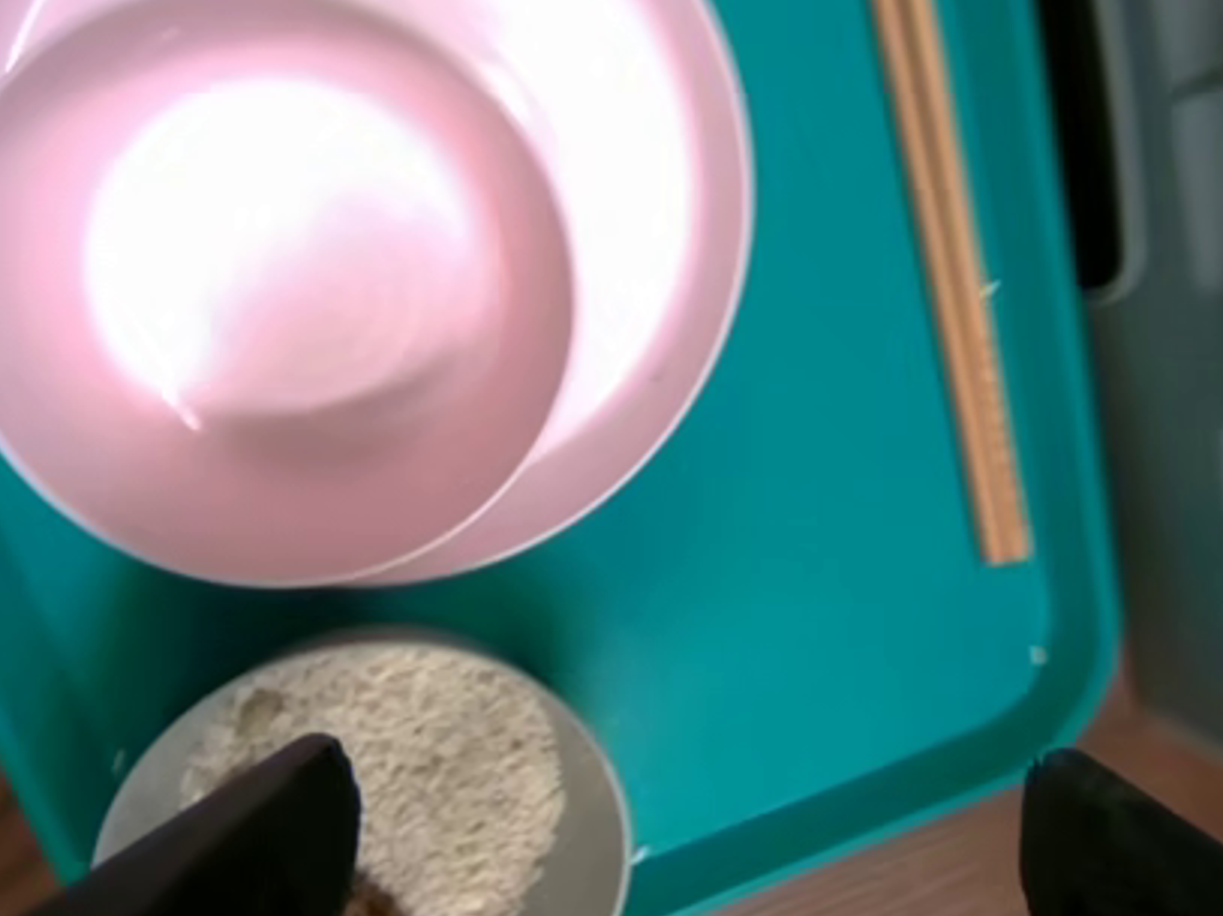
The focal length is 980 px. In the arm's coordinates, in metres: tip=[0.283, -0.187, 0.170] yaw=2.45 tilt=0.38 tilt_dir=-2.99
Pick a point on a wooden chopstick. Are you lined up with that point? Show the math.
Wooden chopstick: pixel (1002, 515)
Where the gripper would land: (526, 470)
Error right in the image ~ 0.146 m
Error up in the image ~ -0.022 m
Image right, in the arm's axes = (cos(yaw), sin(yaw)) = (cos(2.45), sin(2.45)) = (-0.770, 0.638)
Image up, in the arm's axes = (-sin(yaw), cos(yaw)) = (-0.638, -0.770)
Move = error right * image right + error up * image up = 0.146 * (-0.770, 0.638) + (-0.022) * (-0.638, -0.770) = (-0.098, 0.110) m
New position = tip + move = (0.283, -0.187) + (-0.098, 0.110) = (0.185, -0.077) m
Distance to move = sqrt((-0.098)**2 + 0.110**2) = 0.147 m
Lined up (within 0.02 m)? 0.147 >= 0.02, so no
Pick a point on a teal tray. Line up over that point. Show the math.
Teal tray: pixel (821, 677)
Where the gripper would land: (526, 470)
Error right in the image ~ 0.090 m
Error up in the image ~ -0.072 m
Image right, in the arm's axes = (cos(yaw), sin(yaw)) = (cos(2.45), sin(2.45)) = (-0.770, 0.638)
Image up, in the arm's axes = (-sin(yaw), cos(yaw)) = (-0.638, -0.770)
Move = error right * image right + error up * image up = 0.090 * (-0.770, 0.638) + (-0.072) * (-0.638, -0.770) = (-0.023, 0.113) m
New position = tip + move = (0.283, -0.187) + (-0.023, 0.113) = (0.260, -0.074) m
Distance to move = sqrt((-0.023)**2 + 0.113**2) = 0.115 m
Lined up already (within 0.02 m)? 0.115 >= 0.02, so no
